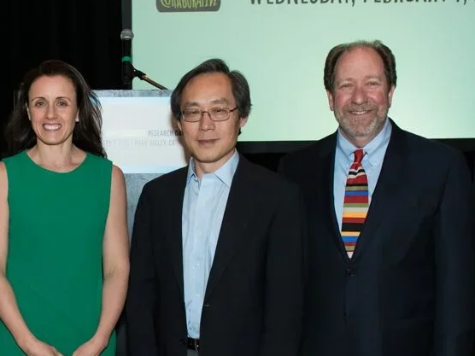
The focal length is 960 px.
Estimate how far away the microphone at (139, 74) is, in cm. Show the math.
Opposite edges: (123, 28), (161, 90)
Real size across the line of sight ≈ 28.2 cm
Apparent size = √((161 - 123)² + (90 - 28)²) = 73 px
Distance = focal length · real size / apparent size = 960 · 28.2 / 73 = 370.8 cm
